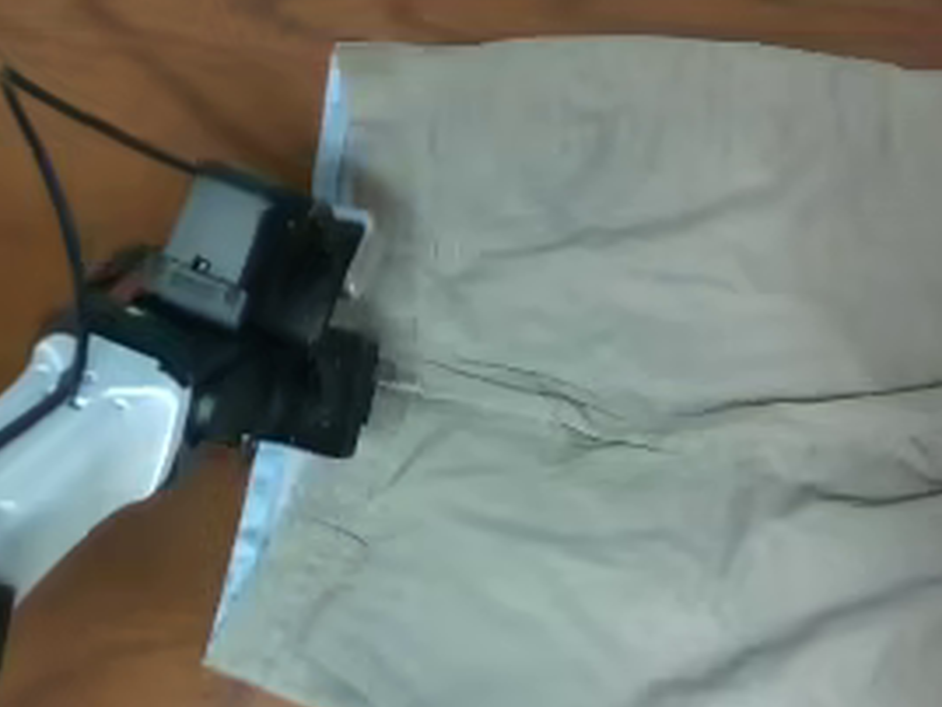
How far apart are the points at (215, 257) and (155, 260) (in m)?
0.028
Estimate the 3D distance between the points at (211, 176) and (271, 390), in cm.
11.8
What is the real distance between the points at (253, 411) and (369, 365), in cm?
7.0
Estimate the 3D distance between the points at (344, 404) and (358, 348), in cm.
2.9
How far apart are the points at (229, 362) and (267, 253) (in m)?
0.067
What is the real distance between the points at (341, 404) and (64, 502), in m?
0.271
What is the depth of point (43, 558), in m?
0.568
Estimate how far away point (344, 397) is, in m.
0.813
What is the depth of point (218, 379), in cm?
67.3
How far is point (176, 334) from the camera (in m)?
0.668
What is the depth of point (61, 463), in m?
0.563
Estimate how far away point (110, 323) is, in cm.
65.9
